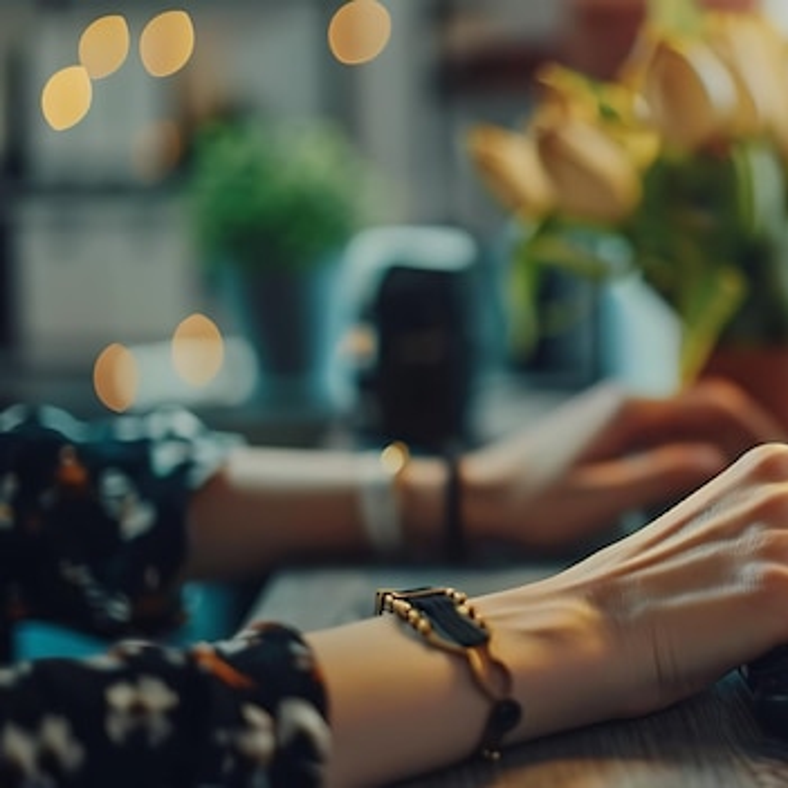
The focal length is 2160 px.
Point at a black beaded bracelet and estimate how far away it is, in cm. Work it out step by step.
Position in the image: (465, 640)
Edges: (416, 589), (512, 728)
Size in the image = √((512 - 416)² + (728 - 589)²) = 169 px
True size ≈ 6.4 cm
Distance = focal length · true size / size in the image = 2160 · 6.4 / 169 = 81.8 cm
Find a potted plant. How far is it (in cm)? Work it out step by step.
Position in the image: (277, 236)
Edges: (270, 122), (288, 396)
Size in the image = √((288 - 270)² + (396 - 122)²) = 275 px
True size ≈ 21.8 cm
Distance = focal length · true size / size in the image = 2160 · 21.8 / 275 = 171.2 cm
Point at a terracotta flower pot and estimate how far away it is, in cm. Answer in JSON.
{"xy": [777, 382], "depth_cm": 127.5}
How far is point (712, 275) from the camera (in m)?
1.24
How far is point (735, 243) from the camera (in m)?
1.25
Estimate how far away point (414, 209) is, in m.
2.15
